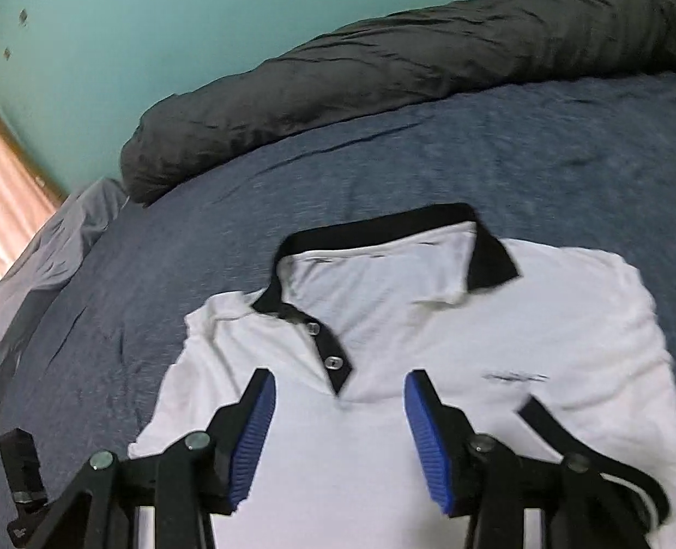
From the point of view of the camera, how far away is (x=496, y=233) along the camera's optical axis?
1.054 ft

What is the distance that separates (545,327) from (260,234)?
0.41 metres

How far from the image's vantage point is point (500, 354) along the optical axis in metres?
0.22

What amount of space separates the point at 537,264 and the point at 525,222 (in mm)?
71

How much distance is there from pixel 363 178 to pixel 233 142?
44.1 centimetres

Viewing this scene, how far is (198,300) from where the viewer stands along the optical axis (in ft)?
1.50

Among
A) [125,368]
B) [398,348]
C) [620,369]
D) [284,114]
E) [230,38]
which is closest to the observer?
[620,369]

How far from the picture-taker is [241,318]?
366mm

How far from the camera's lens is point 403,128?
0.57 metres

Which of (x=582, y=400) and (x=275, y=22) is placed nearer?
(x=582, y=400)

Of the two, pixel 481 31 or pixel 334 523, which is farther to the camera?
pixel 481 31

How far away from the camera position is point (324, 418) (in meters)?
0.25

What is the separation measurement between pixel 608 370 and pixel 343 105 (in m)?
0.69

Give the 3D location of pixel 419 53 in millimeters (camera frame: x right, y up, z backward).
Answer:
(165, 458, -570)

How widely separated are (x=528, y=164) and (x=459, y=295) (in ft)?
0.80

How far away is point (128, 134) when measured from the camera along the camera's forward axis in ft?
3.65

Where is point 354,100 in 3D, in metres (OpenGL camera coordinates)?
(0.034, 0.377, -0.658)

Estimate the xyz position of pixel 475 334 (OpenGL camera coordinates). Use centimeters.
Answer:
(10.7, -4.6, -24.5)

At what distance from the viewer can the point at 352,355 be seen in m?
0.28

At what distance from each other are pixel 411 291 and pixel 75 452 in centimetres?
52.9

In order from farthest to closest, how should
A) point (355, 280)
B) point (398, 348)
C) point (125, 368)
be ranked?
point (125, 368), point (355, 280), point (398, 348)

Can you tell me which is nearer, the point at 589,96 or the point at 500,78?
the point at 589,96

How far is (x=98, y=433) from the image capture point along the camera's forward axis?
34.7cm
